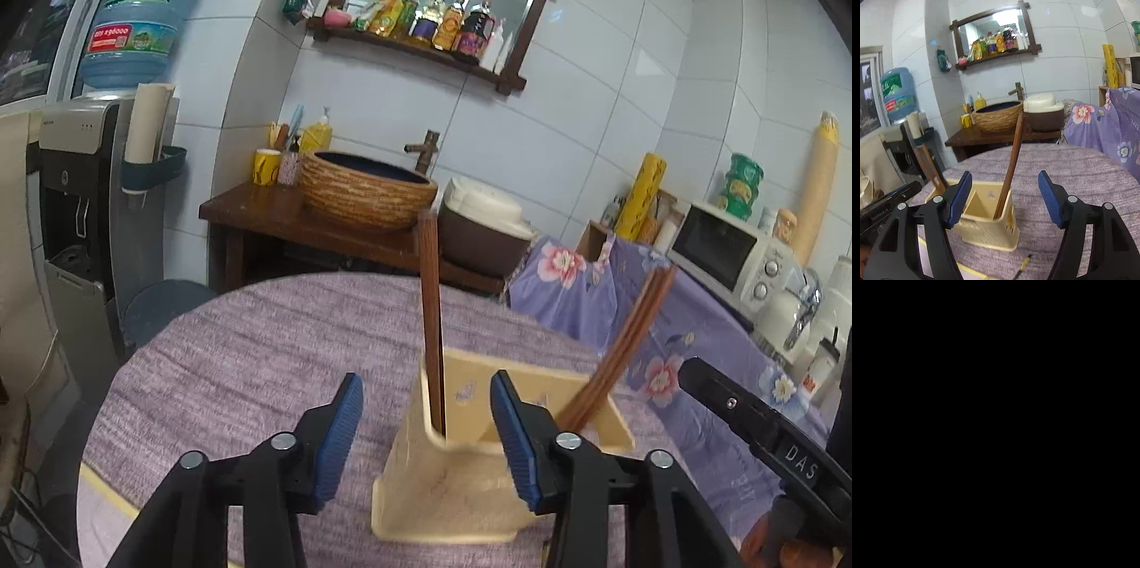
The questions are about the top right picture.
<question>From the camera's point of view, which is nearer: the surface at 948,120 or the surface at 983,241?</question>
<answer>the surface at 983,241</answer>
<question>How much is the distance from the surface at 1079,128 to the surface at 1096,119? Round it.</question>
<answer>about 12 centimetres</answer>
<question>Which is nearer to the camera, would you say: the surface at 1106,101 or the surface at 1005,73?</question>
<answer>the surface at 1106,101</answer>
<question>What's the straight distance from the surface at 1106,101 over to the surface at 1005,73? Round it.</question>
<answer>about 85 centimetres</answer>
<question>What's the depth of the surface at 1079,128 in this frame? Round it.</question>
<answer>about 62 centimetres</answer>
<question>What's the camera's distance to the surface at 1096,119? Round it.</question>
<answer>about 57 centimetres</answer>
